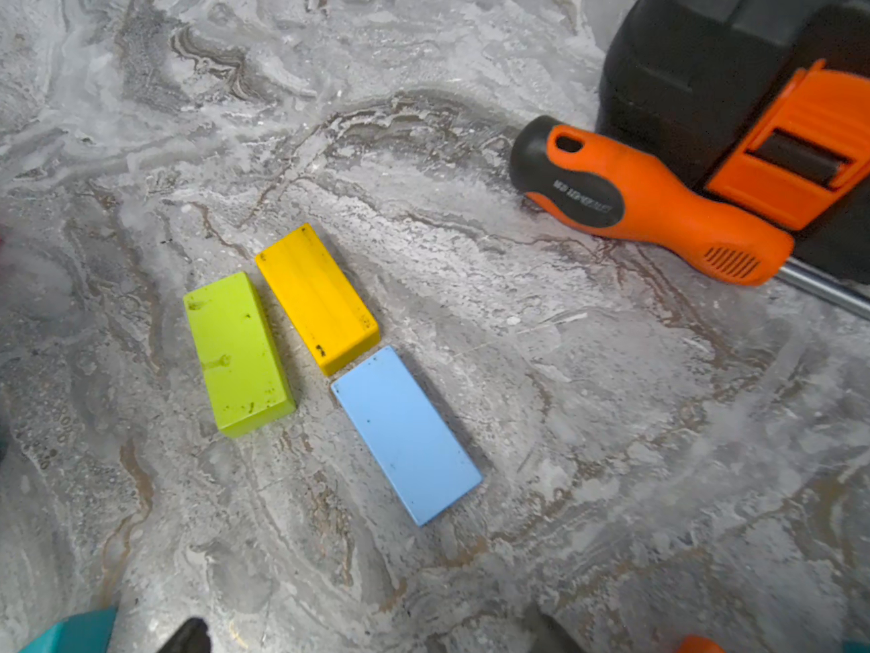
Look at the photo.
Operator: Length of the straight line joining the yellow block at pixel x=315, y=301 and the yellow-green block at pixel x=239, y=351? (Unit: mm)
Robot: 37 millimetres
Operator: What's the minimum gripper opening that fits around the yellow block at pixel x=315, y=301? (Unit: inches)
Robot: 1.2 inches
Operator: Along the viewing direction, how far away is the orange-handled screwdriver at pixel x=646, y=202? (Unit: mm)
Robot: 175 millimetres
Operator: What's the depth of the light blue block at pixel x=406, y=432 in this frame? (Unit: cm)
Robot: 16.7 centimetres
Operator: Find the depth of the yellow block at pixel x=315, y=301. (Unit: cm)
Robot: 18.9 centimetres
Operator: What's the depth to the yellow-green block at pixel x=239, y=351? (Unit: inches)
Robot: 7.2 inches
